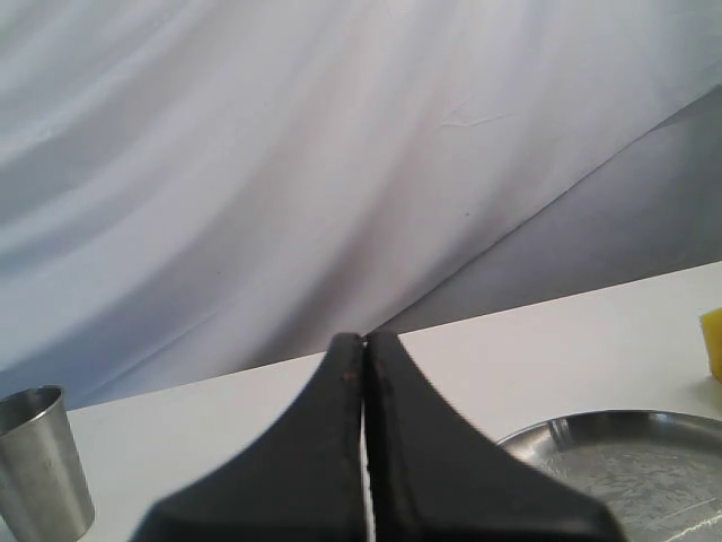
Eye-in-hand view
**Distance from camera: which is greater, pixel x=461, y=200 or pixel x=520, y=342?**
Pixel x=461, y=200.

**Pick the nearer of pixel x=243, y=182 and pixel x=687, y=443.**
Pixel x=687, y=443.

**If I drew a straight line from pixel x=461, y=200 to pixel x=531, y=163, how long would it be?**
98mm.

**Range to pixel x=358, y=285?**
735mm.

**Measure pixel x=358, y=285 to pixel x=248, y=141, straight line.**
231mm.

